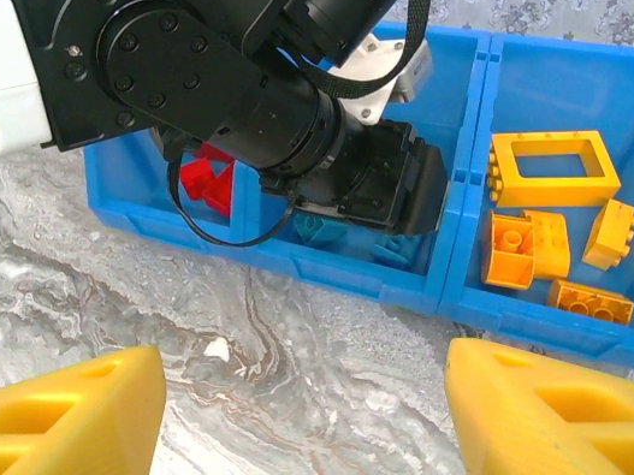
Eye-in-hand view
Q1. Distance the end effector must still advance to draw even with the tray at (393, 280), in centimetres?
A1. ~20.8 cm

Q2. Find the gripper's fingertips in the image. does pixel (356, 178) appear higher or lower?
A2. higher

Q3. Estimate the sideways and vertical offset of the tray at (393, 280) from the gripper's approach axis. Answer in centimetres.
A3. right by 6.8 cm and down by 13.4 cm

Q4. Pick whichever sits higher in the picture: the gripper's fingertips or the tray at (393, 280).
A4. the tray at (393, 280)

